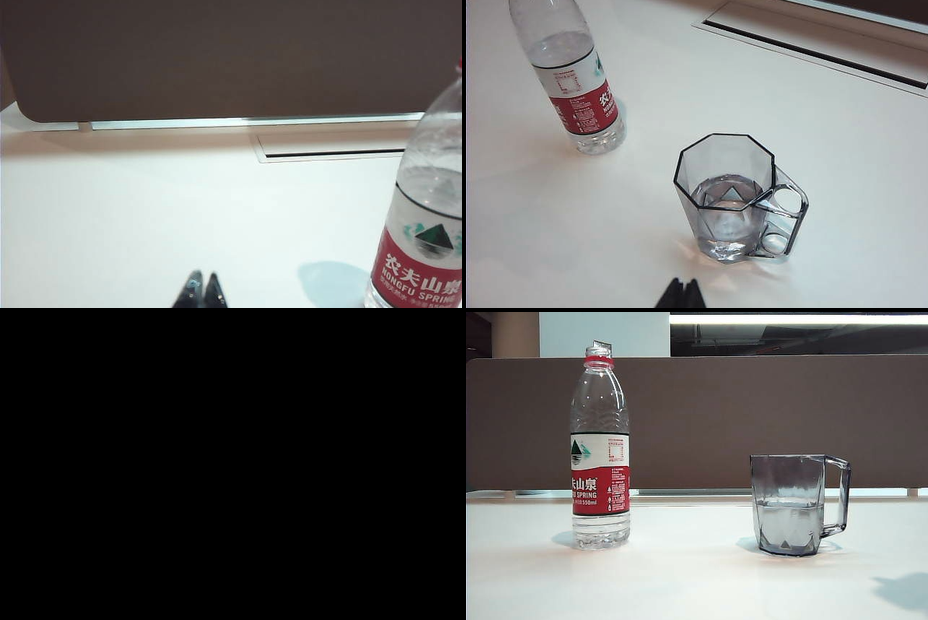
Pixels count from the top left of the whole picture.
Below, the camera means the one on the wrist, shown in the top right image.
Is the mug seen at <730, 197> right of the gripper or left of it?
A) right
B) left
A) right
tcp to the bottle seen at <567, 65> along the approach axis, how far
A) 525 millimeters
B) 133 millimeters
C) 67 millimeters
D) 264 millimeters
D) 264 millimeters
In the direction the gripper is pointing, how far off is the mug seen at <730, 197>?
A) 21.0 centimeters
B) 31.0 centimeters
A) 21.0 centimeters
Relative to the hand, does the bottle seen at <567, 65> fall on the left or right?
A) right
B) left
B) left
